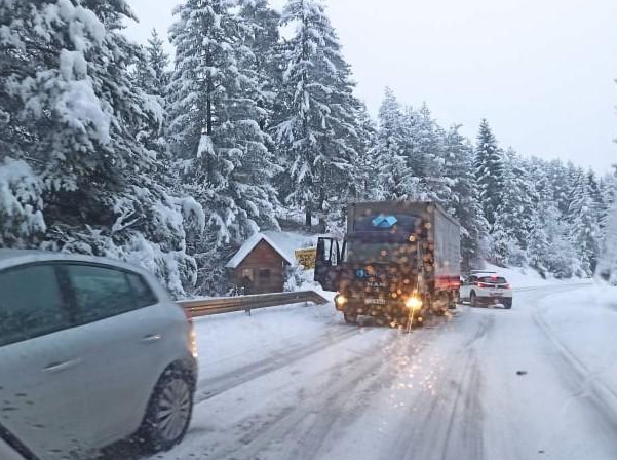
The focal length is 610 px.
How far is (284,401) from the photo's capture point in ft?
24.1

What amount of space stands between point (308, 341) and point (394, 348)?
1.95 metres

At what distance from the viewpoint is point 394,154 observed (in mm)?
47942

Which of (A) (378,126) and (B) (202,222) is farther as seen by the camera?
(A) (378,126)

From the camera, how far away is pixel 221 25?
25.5 m

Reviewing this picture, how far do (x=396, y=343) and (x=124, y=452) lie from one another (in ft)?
30.0

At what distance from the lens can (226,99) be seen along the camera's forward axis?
2838cm

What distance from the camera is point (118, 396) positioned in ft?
15.1

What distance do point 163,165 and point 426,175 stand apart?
40.2 m

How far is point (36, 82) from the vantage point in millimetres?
7952

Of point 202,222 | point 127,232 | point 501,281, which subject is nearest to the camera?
point 127,232

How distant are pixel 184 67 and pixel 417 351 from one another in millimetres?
19125

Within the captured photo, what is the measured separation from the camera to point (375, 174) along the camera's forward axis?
48.1m

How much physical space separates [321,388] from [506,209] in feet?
201

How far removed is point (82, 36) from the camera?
797 centimetres

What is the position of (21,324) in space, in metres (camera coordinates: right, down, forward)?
(-1.75, 0.58, 3.89)

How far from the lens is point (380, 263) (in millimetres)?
17801

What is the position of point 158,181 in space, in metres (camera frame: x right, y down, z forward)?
(-3.27, -1.08, 13.60)

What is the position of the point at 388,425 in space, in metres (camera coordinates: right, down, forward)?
(0.81, 1.96, 6.22)

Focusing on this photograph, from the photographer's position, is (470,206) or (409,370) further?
(470,206)

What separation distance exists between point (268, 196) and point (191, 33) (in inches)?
396

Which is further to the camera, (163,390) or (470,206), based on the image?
(470,206)

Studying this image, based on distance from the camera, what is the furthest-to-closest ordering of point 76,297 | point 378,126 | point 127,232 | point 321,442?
point 378,126 > point 127,232 > point 321,442 > point 76,297
